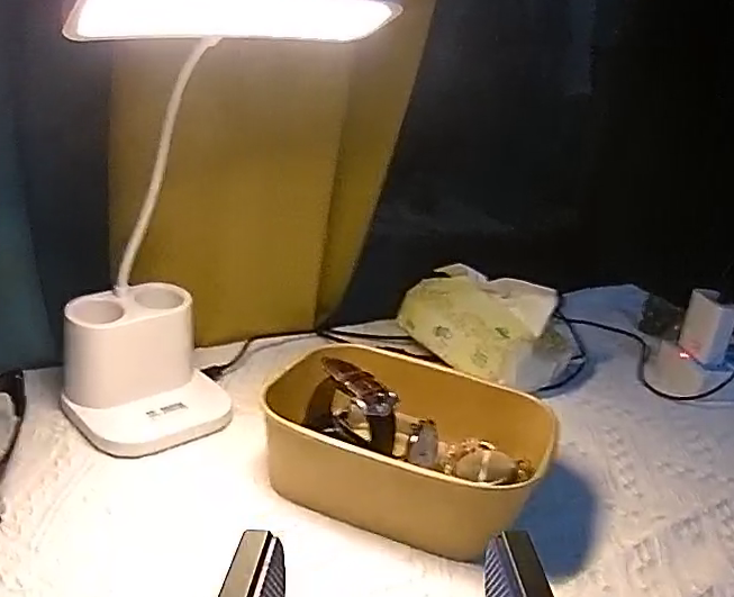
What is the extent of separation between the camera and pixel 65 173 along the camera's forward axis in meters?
0.454

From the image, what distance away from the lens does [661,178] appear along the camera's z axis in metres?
0.956

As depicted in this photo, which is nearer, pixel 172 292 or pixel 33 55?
pixel 33 55

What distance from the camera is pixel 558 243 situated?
0.803 meters

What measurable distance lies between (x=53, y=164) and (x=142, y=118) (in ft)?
0.230

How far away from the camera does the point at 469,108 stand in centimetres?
71.6

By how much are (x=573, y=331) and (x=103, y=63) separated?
49.1 centimetres

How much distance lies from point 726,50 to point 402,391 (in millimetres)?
971

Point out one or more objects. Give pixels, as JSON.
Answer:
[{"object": "yellow tray", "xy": [483, 521]}]

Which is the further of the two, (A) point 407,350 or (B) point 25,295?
(A) point 407,350

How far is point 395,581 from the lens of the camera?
32.9cm

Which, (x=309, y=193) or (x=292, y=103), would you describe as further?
(x=309, y=193)

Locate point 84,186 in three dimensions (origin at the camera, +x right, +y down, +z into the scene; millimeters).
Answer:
(-203, -84, 468)

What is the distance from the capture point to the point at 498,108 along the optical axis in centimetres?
74.2

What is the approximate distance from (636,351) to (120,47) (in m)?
0.526

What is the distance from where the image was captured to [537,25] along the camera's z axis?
2.464ft

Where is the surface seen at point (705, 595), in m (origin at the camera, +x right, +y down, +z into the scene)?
(0.190, 0.162, 0.328)

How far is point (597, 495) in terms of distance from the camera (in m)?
0.416
